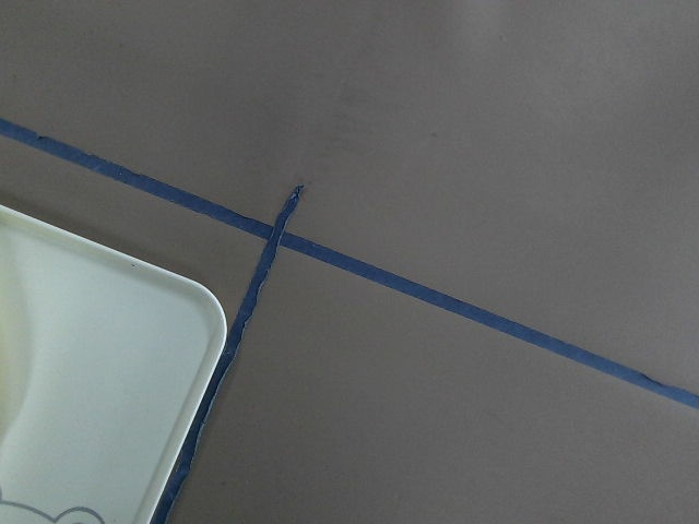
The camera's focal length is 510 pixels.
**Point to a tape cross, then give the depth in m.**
272,235, 0.348 m

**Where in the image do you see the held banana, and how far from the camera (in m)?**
No held banana visible.

